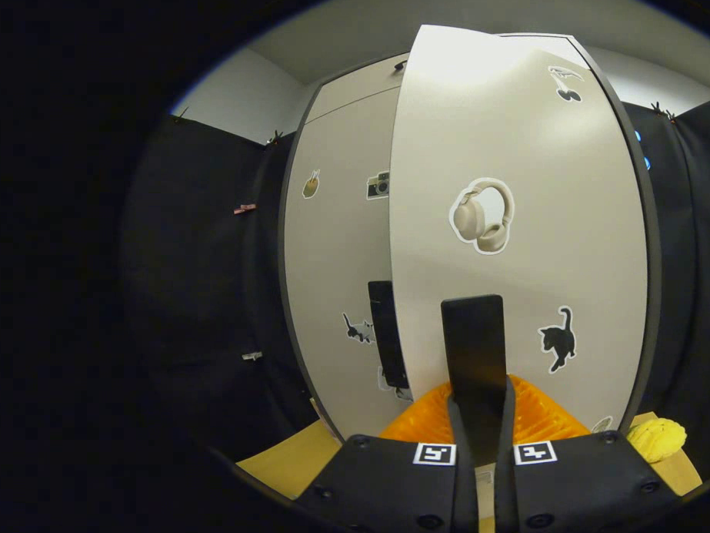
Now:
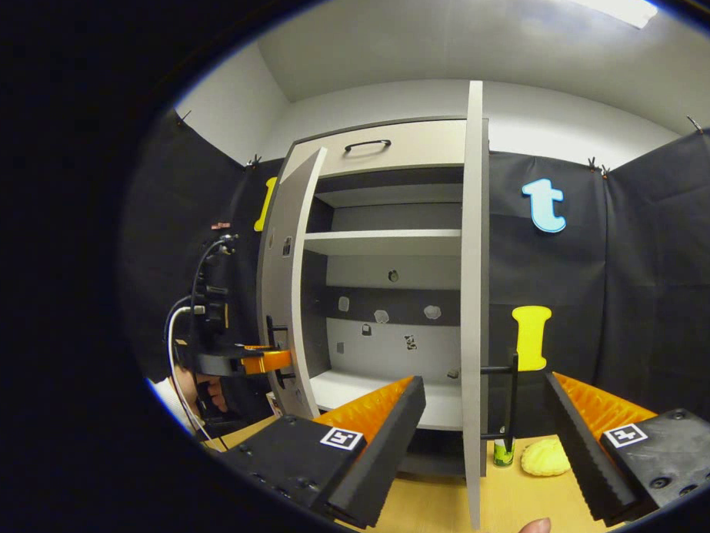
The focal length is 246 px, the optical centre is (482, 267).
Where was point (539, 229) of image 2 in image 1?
hidden
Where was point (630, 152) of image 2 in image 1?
[687, 102]
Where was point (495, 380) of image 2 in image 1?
hidden
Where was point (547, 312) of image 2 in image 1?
hidden
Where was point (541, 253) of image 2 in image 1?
hidden
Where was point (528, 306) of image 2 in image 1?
hidden
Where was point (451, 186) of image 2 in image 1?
hidden
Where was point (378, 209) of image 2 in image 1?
hidden
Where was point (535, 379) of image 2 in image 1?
hidden
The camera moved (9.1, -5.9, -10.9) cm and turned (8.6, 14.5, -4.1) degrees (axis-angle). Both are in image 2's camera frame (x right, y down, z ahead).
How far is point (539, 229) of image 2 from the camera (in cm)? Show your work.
Same point in image 1: hidden, so can't triangulate
Estimated depth ≈ 96.2 cm
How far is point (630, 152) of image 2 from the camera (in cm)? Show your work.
Same point in image 1: (687, 102)
Lens distortion: too large to triangulate
Estimated depth ≈ 113.3 cm
